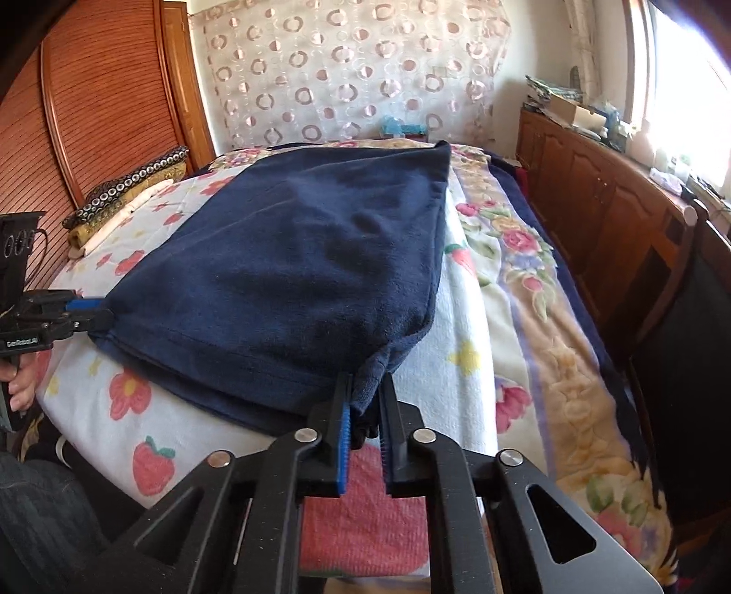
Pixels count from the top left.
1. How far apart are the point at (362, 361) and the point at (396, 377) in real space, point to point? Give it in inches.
Approximately 0.8 inches
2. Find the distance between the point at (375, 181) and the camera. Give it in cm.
Approximately 23.8 centimeters
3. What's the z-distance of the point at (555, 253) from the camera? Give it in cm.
Approximately 59.8 centimeters
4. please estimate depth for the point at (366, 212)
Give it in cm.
Approximately 19.5 centimeters
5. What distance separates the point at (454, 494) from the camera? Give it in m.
Approximately 0.055 meters
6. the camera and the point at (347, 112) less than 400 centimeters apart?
Yes
